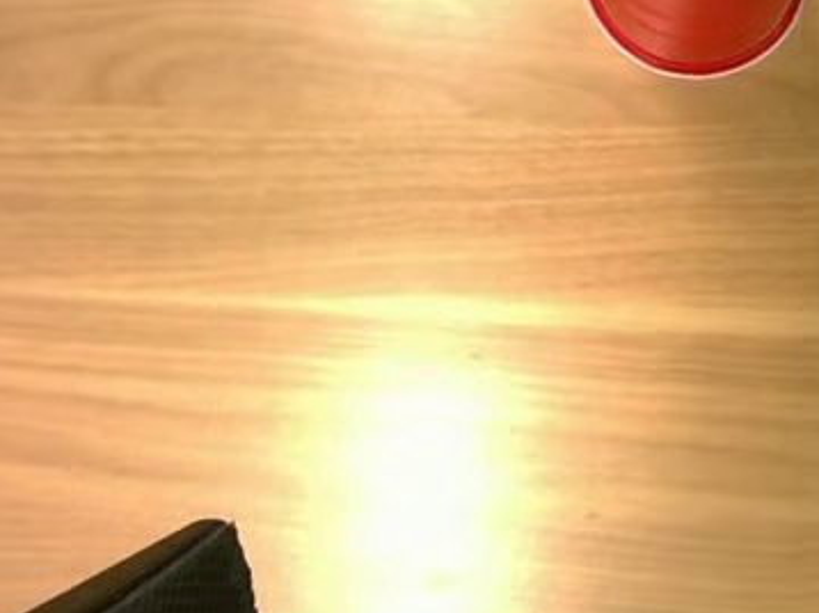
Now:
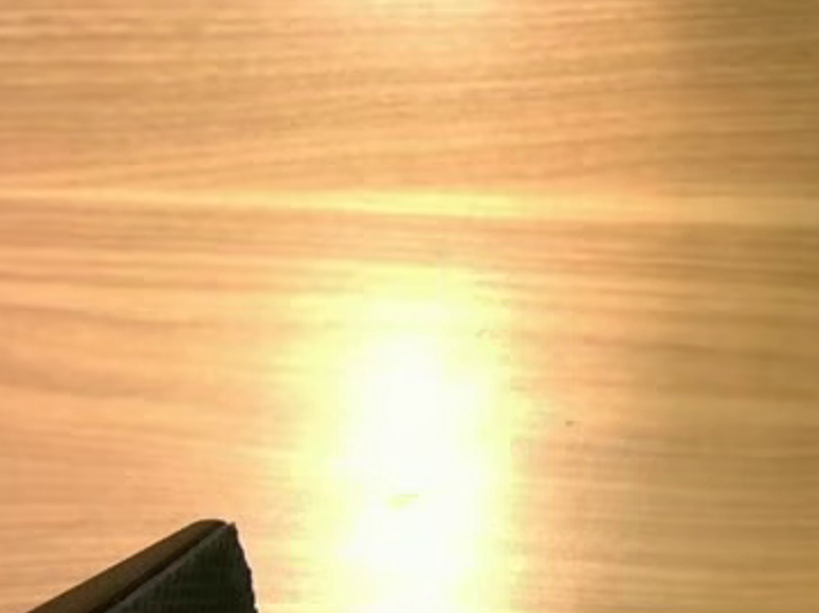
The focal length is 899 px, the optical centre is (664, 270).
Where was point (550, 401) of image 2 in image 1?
[573, 495]
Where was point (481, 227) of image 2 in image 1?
[513, 333]
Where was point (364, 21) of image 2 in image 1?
[412, 143]
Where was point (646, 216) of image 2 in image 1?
[665, 325]
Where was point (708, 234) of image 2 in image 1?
[721, 343]
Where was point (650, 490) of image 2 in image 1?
[664, 580]
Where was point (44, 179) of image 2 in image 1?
[117, 282]
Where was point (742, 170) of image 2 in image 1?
[754, 284]
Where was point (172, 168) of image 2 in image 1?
[233, 273]
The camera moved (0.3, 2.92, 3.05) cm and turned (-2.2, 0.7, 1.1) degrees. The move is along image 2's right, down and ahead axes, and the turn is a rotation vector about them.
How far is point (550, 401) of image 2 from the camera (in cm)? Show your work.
Same point in image 1: (573, 495)
Lens distortion: small
Corrected for the turn = (573, 495) rotated by (2.2, -0.7, -1.1) degrees = (567, 461)
Parallax in y = 461 - 401 = 60 px
Pixels from centre = 461 - 270 = 191 px
Depth = (focal length * move down - pixels from centre * move ahead) / parallax = (899 * 2.92 - 191 * 3.05) / 60 = (2625.08 - 582.55) / 60 = 2042.53 / 60 = 34.0 cm
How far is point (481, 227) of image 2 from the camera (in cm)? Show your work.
Same point in image 1: (513, 333)
Lens distortion: small
Corrected for the turn = (513, 333) rotated by (2.2, -0.7, -1.1) degrees = (503, 301)
Parallax in y = 301 - 227 = 74 px
Pixels from centre = 301 - 270 = 31 px
Depth = (focal length * move down - pixels from centre * move ahead) / parallax = (899 * 2.92 - 31 * 3.05) / 74 = (2625.08 - 94.55) / 74 = 2530.53 / 74 = 34.2 cm
